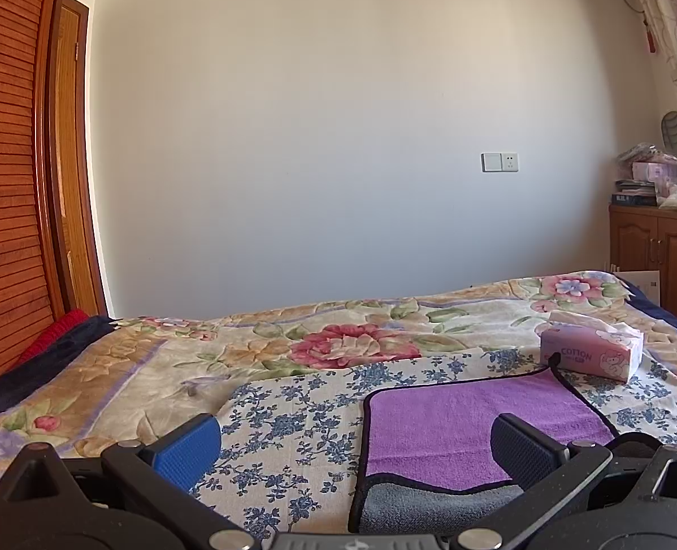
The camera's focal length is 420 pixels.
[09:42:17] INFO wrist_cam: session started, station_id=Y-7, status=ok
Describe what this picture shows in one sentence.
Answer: A two-fingered gripper is in front of a bed with floral covers, on which lie a purple and grey cloth and a pink pack of tissues, with a plain pale wall behind.
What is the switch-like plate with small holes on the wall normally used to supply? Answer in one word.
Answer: Electricity
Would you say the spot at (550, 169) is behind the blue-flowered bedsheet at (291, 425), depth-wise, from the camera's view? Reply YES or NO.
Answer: YES.
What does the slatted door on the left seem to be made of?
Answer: It seems to be made of wood.
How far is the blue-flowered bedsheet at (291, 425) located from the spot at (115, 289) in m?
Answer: Somewhere around 1.78 m.
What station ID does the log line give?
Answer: Station Y-7
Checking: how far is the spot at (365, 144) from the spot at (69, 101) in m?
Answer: It comes to 1.46 m.
